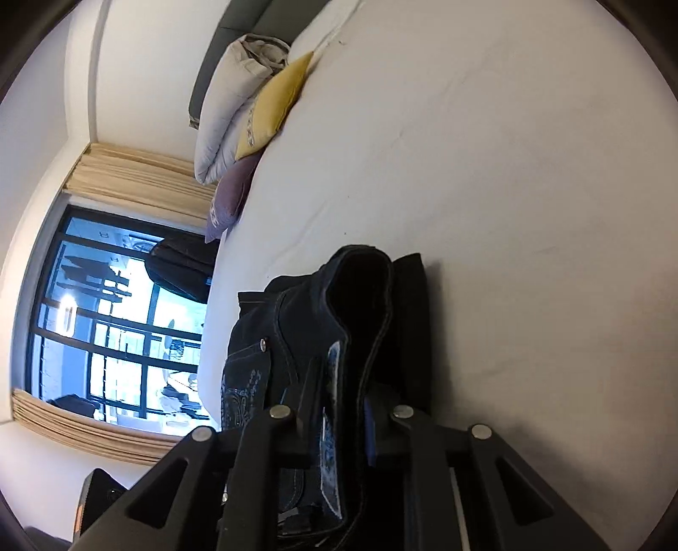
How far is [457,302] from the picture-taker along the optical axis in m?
0.123

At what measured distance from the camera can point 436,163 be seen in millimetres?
154

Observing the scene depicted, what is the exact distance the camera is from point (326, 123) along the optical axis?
1.232ft

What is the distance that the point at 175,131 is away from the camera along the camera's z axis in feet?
6.115

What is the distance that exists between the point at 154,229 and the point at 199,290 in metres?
0.996

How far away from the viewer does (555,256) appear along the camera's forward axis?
82 mm

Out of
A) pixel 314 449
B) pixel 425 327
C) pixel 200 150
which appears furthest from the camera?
pixel 200 150

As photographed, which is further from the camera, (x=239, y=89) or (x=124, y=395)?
(x=124, y=395)

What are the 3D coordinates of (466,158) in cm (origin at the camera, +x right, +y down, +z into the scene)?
(8.0, -8.5, 13.2)

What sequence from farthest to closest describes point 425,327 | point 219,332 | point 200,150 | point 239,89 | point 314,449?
point 200,150
point 239,89
point 219,332
point 425,327
point 314,449

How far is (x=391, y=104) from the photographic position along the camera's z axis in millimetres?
222

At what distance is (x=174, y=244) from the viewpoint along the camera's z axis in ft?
6.290

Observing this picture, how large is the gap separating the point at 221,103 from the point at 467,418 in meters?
1.638

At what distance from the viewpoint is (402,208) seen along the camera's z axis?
0.175 metres

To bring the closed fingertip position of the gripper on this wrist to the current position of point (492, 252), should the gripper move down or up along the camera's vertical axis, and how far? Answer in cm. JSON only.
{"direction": "up", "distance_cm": 5.7}

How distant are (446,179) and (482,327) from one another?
0.096 m

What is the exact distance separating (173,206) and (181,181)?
301 mm

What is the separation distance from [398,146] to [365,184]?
0.156 feet

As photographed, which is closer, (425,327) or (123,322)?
(425,327)

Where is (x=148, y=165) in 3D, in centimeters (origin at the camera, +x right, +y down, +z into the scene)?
(-202.0, -138.7, 201.3)

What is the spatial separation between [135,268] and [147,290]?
29.7 cm

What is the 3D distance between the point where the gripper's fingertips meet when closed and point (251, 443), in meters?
0.071

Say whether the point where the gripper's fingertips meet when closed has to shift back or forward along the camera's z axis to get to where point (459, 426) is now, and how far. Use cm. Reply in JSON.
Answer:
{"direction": "back", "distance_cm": 2.8}

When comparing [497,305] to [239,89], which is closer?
[497,305]

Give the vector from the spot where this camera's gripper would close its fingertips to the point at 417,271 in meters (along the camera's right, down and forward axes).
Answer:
(0.041, -0.049, 0.004)

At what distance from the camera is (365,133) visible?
25.3 cm

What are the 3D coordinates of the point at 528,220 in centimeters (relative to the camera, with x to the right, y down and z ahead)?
(8.9, -3.5, 9.5)
